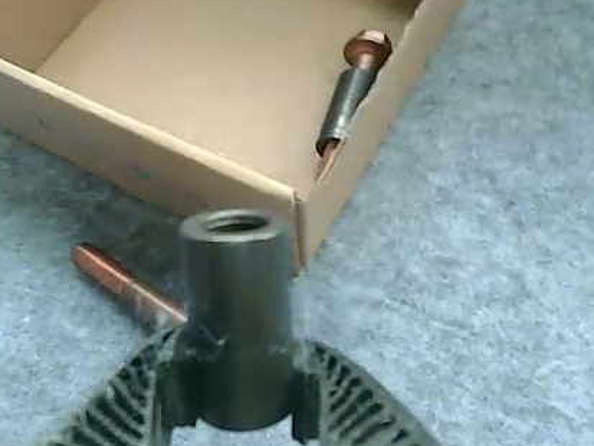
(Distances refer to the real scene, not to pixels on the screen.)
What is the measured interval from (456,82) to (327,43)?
57mm

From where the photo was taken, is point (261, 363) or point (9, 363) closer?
point (261, 363)

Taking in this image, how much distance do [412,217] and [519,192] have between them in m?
0.041

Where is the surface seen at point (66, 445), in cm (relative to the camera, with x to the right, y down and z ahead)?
(-3.0, 2.9, 8.5)

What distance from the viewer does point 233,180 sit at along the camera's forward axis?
0.635ft

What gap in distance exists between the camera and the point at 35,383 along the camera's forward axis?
0.714 feet

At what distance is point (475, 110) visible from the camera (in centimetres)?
26.0

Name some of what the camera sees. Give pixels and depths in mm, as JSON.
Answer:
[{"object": "black sleeve", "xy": [235, 298], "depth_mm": 97}]

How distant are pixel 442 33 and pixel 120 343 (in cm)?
17.7

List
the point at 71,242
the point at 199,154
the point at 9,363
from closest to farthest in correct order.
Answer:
the point at 199,154, the point at 9,363, the point at 71,242

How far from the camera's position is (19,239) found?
24.4 centimetres

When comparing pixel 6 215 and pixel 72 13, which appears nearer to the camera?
pixel 6 215

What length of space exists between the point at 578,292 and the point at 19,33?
235 millimetres

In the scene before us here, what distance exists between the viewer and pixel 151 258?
237 mm

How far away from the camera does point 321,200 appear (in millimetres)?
203

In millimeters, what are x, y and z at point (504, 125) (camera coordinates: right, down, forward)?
(81, -38, 256)

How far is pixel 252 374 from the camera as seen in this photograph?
10.2 cm

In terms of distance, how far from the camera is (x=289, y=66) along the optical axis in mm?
275
